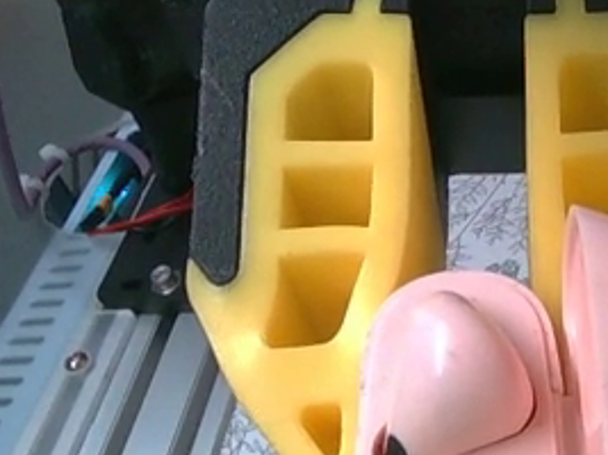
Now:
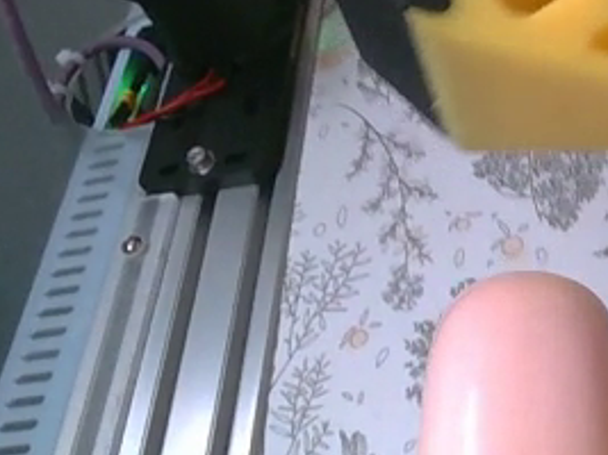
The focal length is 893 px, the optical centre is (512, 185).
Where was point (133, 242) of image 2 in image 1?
[78, 358]
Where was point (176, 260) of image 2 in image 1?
[120, 384]
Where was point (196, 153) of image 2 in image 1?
[162, 272]
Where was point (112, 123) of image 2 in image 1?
[83, 227]
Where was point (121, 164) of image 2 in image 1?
[83, 272]
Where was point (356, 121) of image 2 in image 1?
hidden
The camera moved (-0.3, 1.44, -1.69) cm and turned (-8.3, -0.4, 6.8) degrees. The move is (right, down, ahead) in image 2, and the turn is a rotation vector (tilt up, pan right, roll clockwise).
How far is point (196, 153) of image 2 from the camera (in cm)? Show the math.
Same point in image 1: (162, 272)
Lens distortion: small
Without the rotation = (162, 272) rotated by (8.3, 0.4, -6.8) degrees = (177, 183)
Shift in y = 183 − 153 = 30 px
Pixels from centre = 183 − 185 = -2 px
Depth = (focal length × move down − pixels from centre × move ahead) / shift = (893 × 1.44 − (-2) × (-1.69)) / 30 = (1285.92 − 3.38) / 30 = 1282.54 / 30 = 42.8 cm
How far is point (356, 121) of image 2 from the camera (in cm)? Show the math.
Same point in image 1: hidden, so can't triangulate
Depth by eye ≈ 43.4 cm
